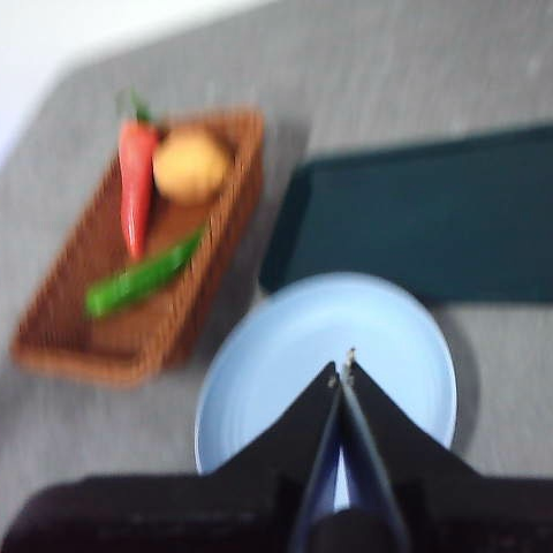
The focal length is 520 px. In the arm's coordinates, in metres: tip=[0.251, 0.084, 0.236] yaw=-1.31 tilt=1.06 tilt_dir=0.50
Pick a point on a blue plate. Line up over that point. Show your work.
Blue plate: pixel (264, 392)
Going straight down, the gripper lands at: (490, 538)
Error right in the image ≈ -0.160 m
Error up in the image ≈ 0.116 m
Image right, in the arm's axes = (cos(yaw), sin(yaw)) = (cos(-1.31), sin(-1.31)) = (0.258, -0.966)
Image up, in the arm's axes = (-sin(yaw), cos(yaw)) = (0.966, 0.258)
Move = error right × image right + error up × image up = -0.160 × (0.258, -0.966) + 0.116 × (0.966, 0.258) = (0.071, 0.184) m
Goal = tip + move = (0.251, 0.084) + (0.071, 0.184) = (0.322, 0.268) m
Length of the move = √(0.071² + 0.184²) = 0.197 m
Already lined up (within 0.02 m)? 0.197 ≥ 0.02, so no
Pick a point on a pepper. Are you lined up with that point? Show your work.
Pepper: pixel (144, 278)
Going straight down, the gripper lands at: (490, 538)
Error right in the image ≈ -0.278 m
Error up in the image ≈ 0.233 m
Image right, in the arm's axes = (cos(yaw), sin(yaw)) = (cos(-1.31), sin(-1.31)) = (0.258, -0.966)
Image up, in the arm's axes = (-sin(yaw), cos(yaw)) = (0.966, 0.258)
Move = error right × image right + error up × image up = -0.278 × (0.258, -0.966) + 0.233 × (0.966, 0.258) = (0.153, 0.329) m
Goal = tip + move = (0.251, 0.084) + (0.153, 0.329) = (0.404, 0.413) m
Length of the move = √(0.153² + 0.329²) = 0.363 m
Lined up (within 0.02 m)? 0.363 ≥ 0.02, so no
